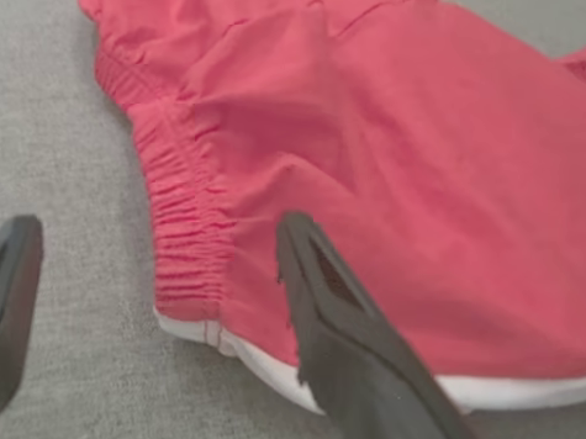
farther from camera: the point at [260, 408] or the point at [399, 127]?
the point at [399, 127]
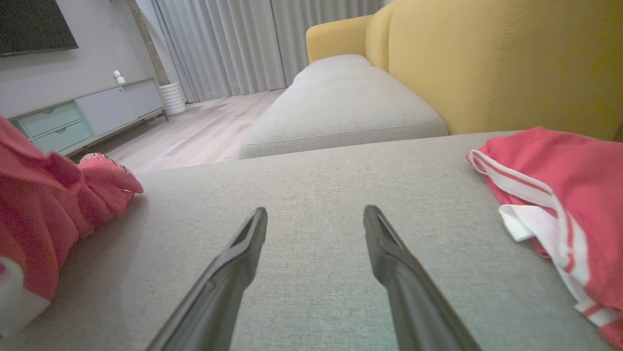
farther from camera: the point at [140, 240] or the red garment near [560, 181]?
the point at [140, 240]
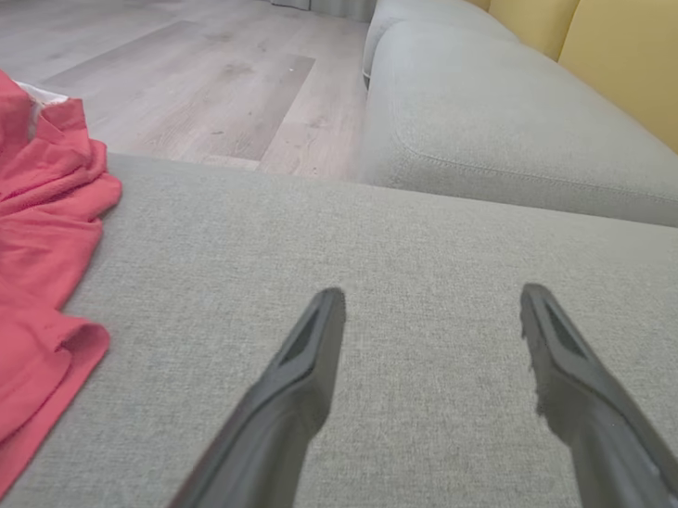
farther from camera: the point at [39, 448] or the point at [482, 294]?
the point at [482, 294]
